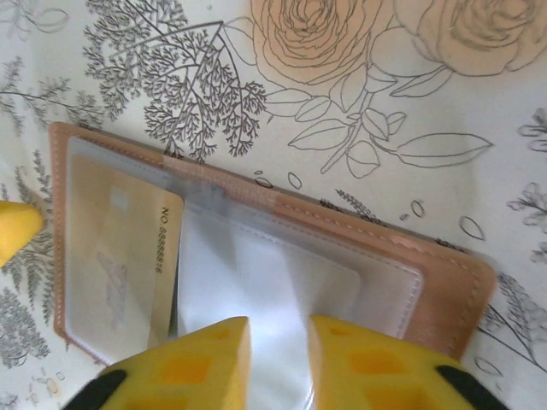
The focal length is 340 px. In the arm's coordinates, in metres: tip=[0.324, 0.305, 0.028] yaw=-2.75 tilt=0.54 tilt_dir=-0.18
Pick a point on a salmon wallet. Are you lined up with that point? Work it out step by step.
Salmon wallet: at (145, 217)
Where the gripper would land: (292, 318)
Offset right in the picture: about -0.053 m
Offset up in the picture: about 0.028 m
Picture right, in the arm's axes = (cos(yaw), sin(yaw)) = (cos(-2.75), sin(-2.75)) = (-0.924, -0.382)
Picture up, in the arm's axes = (-sin(yaw), cos(yaw)) = (0.382, -0.924)
Move = offset right * picture right + offset up * picture up = -0.053 * (-0.924, -0.382) + 0.028 * (0.382, -0.924) = (0.060, -0.006) m
Goal = tip + move = (0.324, 0.305) + (0.060, -0.006) = (0.384, 0.299) m
Length of the move = sqrt(0.060^2 + (-0.006)^2) = 0.060 m
Lined up (within 0.02 m)? 0.060 >= 0.02, so no
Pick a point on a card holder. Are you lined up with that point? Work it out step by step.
Card holder: at (455, 289)
Where the gripper would land: (292, 318)
Offset right in the picture: about 0.043 m
Offset up in the picture: about 0.015 m
Picture right, in the arm's axes = (cos(yaw), sin(yaw)) = (cos(-2.75), sin(-2.75)) = (-0.924, -0.382)
Picture up, in the arm's axes = (-sin(yaw), cos(yaw)) = (0.382, -0.924)
Move = offset right * picture right + offset up * picture up = 0.043 * (-0.924, -0.382) + 0.015 * (0.382, -0.924) = (-0.034, -0.030) m
Goal = tip + move = (0.324, 0.305) + (-0.034, -0.030) = (0.290, 0.275) m
Length of the move = sqrt((-0.034)^2 + (-0.030)^2) = 0.045 m
Lined up (within 0.02 m)? 0.045 >= 0.02, so no
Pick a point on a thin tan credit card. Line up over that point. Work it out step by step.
Thin tan credit card: at (124, 219)
Where the gripper would land: (292, 318)
Offset right in the picture: about -0.065 m
Offset up in the picture: about 0.027 m
Picture right, in the arm's axes = (cos(yaw), sin(yaw)) = (cos(-2.75), sin(-2.75)) = (-0.924, -0.382)
Picture up, in the arm's axes = (-sin(yaw), cos(yaw)) = (0.382, -0.924)
Move = offset right * picture right + offset up * picture up = -0.065 * (-0.924, -0.382) + 0.027 * (0.382, -0.924) = (0.070, 0.000) m
Goal = tip + move = (0.324, 0.305) + (0.070, 0.000) = (0.394, 0.305) m
Length of the move = sqrt(0.070^2 + 0.000^2) = 0.070 m
Lined up before the move (within 0.02 m)? 0.070 >= 0.02, so no
